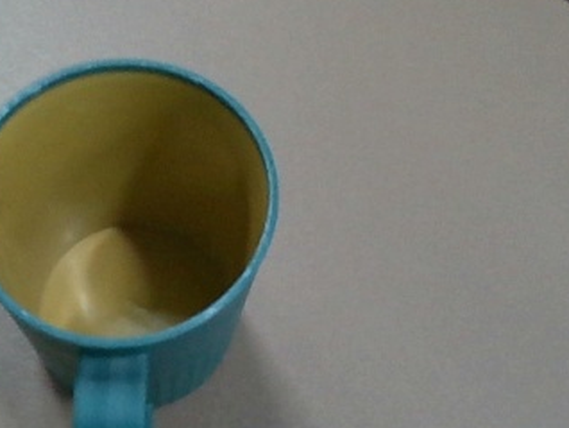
Comparing the spot at column 31, row 56 with the spot at column 344, row 382, the object at greater depth is the spot at column 31, row 56.
In this image, the depth of the spot at column 288, row 301 is roughly 272 millimetres.
The spot at column 566, row 158 sits 323 millimetres from the camera.
The spot at column 523, row 206 has a depth from the camera of 309 millimetres.
The spot at column 344, row 382 and the spot at column 410, row 228 are 72 millimetres apart.
The spot at column 324, row 280 has a depth from the camera of 279 millimetres.
The camera sees the spot at column 410, row 228 at a depth of 295 millimetres.
